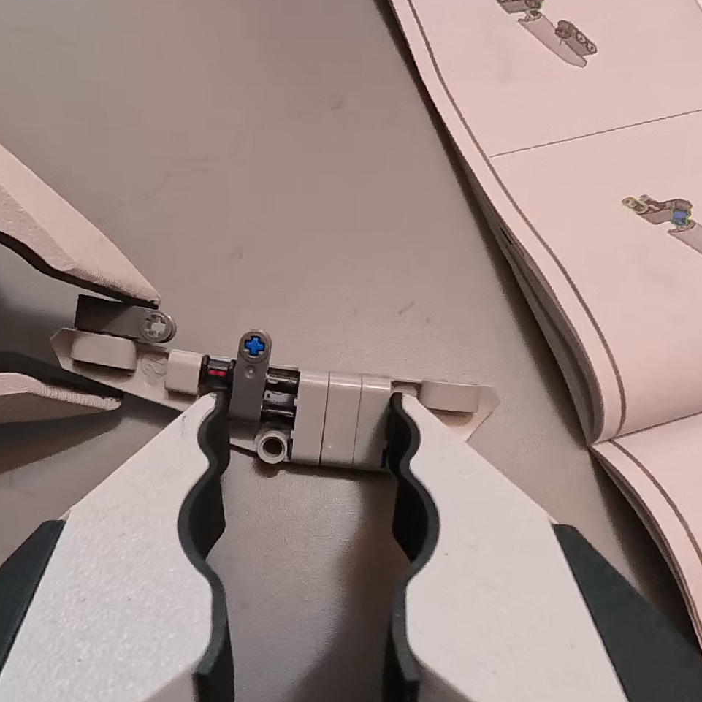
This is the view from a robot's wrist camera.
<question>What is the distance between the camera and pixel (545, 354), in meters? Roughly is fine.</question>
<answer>It's 0.17 m away.</answer>
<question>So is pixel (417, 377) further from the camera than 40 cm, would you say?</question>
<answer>no</answer>
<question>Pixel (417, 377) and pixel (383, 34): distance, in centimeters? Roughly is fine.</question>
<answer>Somewhere around 12 cm.</answer>
